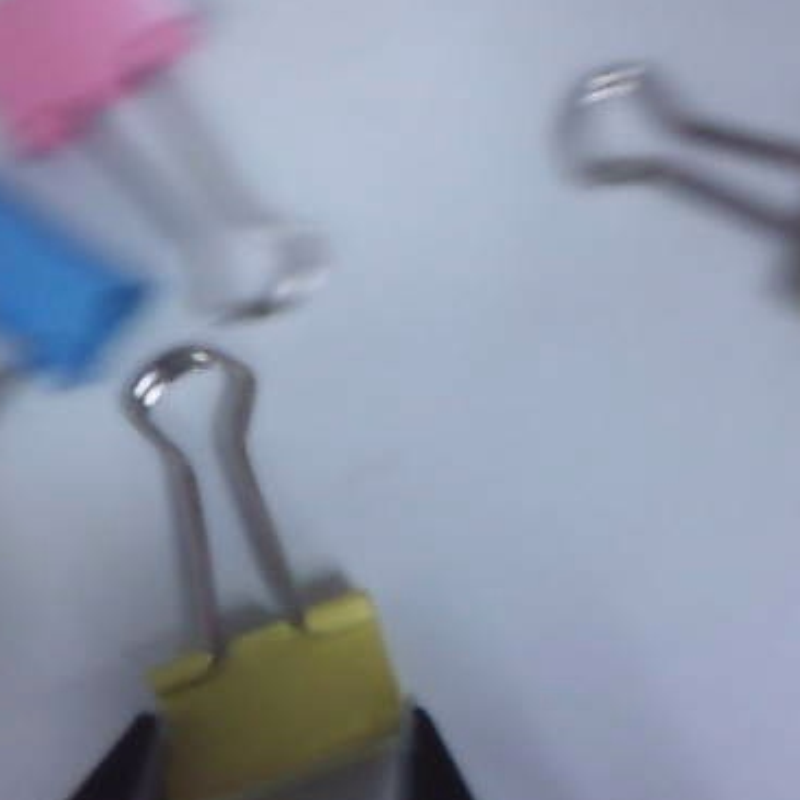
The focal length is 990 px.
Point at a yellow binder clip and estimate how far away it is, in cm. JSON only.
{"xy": [285, 702], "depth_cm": 10.6}
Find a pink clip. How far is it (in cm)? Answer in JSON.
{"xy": [95, 20], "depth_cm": 11.7}
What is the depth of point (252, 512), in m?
0.12
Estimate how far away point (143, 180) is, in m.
0.12
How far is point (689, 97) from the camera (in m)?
0.12
